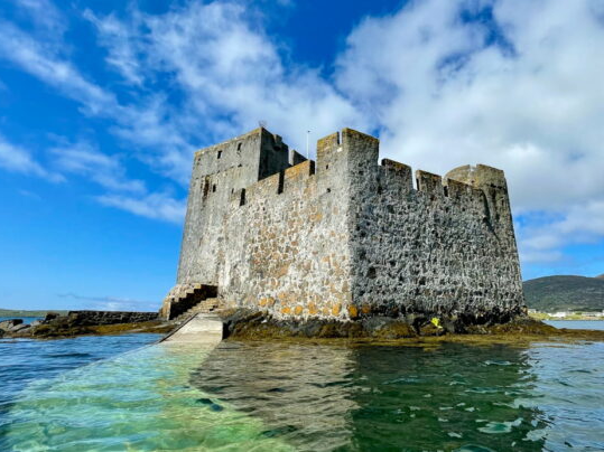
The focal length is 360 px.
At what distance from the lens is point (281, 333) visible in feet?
38.1

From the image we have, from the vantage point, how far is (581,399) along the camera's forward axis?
381 cm

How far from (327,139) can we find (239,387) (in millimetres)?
9302

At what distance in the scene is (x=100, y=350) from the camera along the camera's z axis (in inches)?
417

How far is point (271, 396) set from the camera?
4199 millimetres

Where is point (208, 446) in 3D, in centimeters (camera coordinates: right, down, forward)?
(-69, 168, 278)

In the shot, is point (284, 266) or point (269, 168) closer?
point (284, 266)

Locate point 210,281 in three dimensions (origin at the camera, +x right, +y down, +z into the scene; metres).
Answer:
(-5.42, 3.32, 21.93)

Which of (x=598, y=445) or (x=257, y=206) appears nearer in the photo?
(x=598, y=445)

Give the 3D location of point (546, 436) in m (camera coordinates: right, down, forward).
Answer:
(1.93, 1.67, 2.66)

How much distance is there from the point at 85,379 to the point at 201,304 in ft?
44.8

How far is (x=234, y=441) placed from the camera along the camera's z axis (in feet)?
9.33

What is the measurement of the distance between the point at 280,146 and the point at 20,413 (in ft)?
66.0

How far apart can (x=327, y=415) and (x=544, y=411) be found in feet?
7.10

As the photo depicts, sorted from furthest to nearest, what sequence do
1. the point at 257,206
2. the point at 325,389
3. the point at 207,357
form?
the point at 257,206 > the point at 207,357 > the point at 325,389

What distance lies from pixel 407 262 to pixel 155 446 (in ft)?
33.3

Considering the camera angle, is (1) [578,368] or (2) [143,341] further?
(2) [143,341]

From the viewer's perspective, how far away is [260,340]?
11.1 metres

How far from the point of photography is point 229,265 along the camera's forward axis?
16.6m

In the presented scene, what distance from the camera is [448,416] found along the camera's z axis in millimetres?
3244

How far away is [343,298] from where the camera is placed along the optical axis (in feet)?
35.3

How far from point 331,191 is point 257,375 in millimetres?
7505

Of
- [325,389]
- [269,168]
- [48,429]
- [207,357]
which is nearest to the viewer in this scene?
[48,429]
